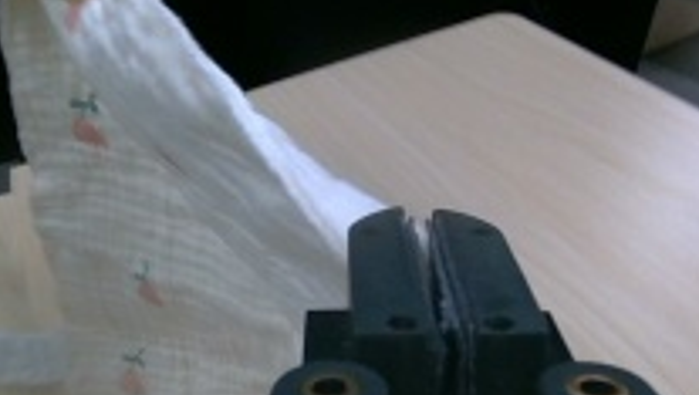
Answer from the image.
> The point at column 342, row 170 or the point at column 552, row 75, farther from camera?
the point at column 552, row 75
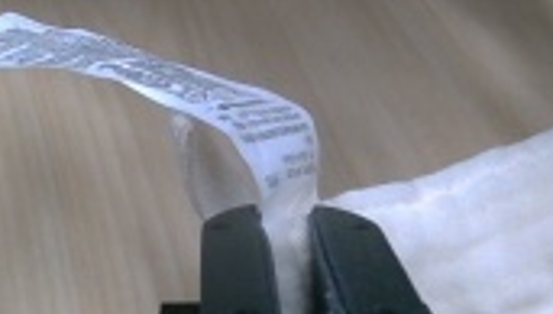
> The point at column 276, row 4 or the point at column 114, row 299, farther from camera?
the point at column 276, row 4
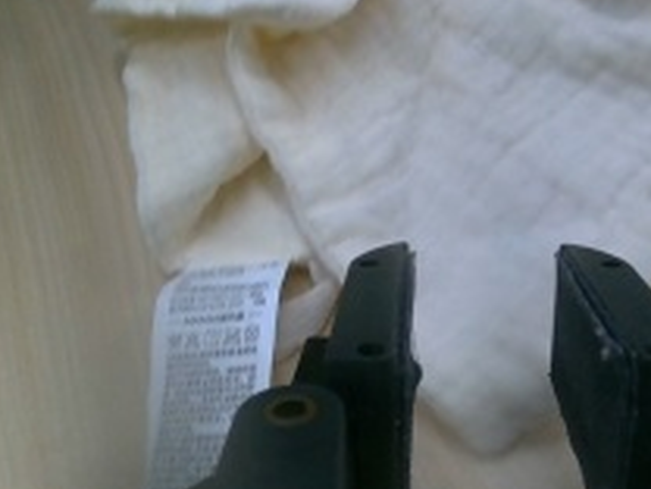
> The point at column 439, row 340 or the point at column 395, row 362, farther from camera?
the point at column 439, row 340
